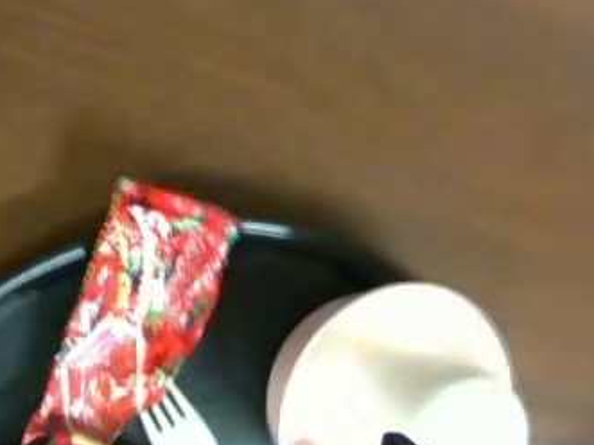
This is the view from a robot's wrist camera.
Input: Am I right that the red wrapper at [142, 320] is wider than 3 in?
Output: No.
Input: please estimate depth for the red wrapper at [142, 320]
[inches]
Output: About 9.9 in.
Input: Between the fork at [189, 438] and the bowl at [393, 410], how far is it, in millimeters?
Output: About 95 mm.
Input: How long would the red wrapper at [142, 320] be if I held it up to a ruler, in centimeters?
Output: About 11.3 cm.
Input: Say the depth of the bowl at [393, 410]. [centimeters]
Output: About 24.7 cm.
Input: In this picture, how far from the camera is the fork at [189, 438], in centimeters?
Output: About 27.4 cm.
